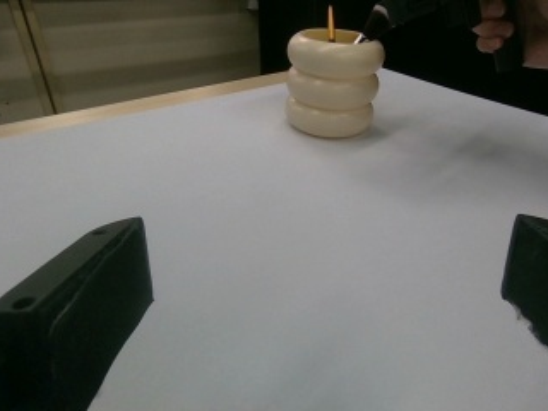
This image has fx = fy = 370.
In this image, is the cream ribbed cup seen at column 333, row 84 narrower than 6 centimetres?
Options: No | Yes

No

